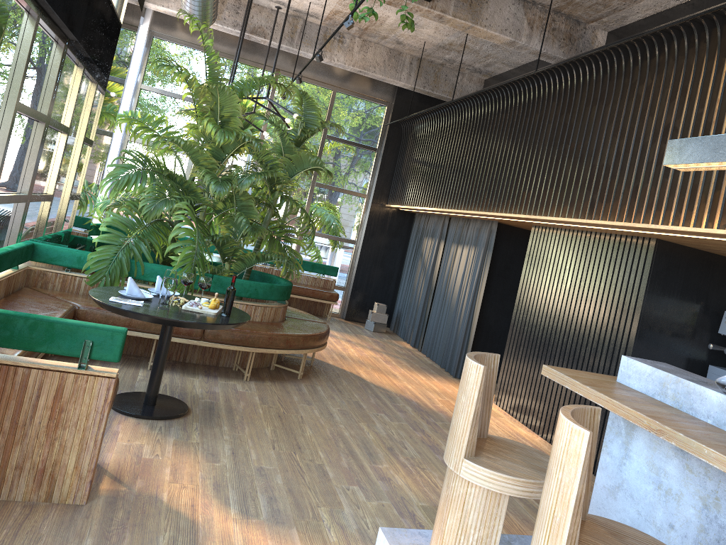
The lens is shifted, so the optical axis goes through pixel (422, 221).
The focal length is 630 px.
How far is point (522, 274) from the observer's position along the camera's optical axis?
702 centimetres

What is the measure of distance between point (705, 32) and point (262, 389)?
4.55 m

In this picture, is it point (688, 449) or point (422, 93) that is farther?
point (422, 93)

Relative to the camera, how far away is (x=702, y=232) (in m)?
3.99

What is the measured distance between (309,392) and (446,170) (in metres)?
3.83

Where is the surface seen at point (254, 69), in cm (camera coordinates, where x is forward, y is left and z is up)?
(1013, 271, 245)

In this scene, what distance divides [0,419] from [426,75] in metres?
8.25

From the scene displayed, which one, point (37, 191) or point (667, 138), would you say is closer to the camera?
point (667, 138)

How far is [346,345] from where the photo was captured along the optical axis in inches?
330

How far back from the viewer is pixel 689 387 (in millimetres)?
3085

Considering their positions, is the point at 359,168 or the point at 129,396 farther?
the point at 359,168

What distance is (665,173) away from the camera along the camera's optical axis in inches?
177

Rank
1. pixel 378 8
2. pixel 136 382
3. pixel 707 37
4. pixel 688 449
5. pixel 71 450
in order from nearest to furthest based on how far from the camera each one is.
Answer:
pixel 688 449 → pixel 71 450 → pixel 707 37 → pixel 136 382 → pixel 378 8

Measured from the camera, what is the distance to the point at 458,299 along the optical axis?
835 cm

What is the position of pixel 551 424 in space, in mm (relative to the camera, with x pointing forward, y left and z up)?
(5910, -1213, -1894)

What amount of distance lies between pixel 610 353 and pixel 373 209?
5.99 metres

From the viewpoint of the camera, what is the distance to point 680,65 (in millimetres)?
4610

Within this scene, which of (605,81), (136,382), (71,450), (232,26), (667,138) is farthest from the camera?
(232,26)

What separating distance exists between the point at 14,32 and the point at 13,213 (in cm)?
172

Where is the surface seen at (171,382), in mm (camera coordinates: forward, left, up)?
(5162, 2057, -1317)

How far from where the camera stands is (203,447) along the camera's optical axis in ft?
13.1

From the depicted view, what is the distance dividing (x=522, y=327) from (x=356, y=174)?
4964mm

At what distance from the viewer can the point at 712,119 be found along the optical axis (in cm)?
422
